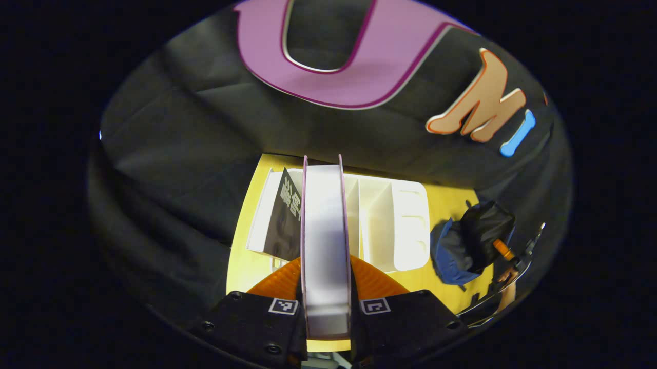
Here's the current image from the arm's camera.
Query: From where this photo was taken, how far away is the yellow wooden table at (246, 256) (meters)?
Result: 0.398 meters
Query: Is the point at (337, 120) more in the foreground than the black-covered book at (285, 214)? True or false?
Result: False
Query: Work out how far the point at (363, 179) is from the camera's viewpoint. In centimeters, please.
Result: 37.3 centimeters
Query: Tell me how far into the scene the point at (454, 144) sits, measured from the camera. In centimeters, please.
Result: 34.8 centimeters
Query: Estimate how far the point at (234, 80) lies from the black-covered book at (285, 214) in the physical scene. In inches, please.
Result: 12.1 inches
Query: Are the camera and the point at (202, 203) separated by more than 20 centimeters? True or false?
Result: True
